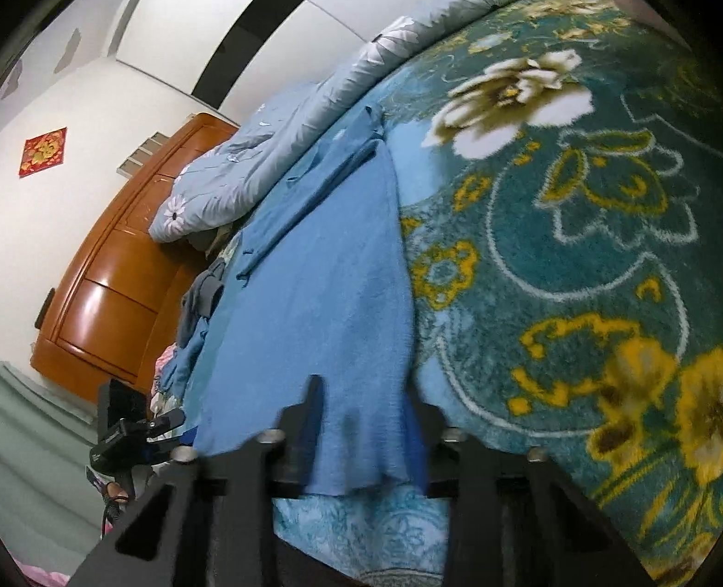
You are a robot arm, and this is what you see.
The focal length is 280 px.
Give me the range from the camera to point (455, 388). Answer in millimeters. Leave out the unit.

101

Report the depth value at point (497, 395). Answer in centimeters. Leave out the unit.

8.7

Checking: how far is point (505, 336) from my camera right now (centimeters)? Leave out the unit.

9.4

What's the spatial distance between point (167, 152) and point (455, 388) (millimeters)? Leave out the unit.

1702

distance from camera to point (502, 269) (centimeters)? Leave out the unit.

10.6

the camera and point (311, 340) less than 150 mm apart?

No

